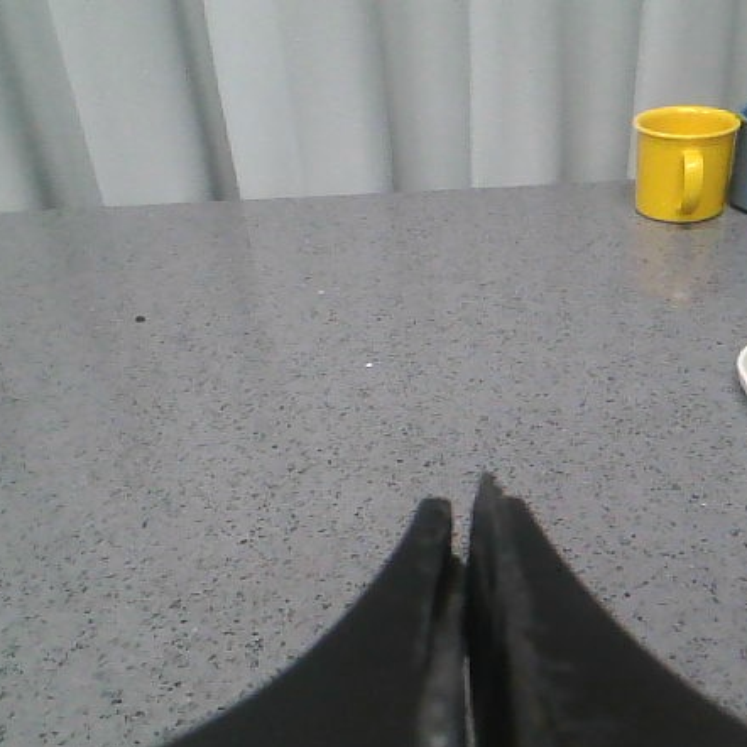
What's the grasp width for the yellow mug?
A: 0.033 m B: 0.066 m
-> B
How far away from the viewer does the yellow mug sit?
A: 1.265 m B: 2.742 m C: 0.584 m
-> C
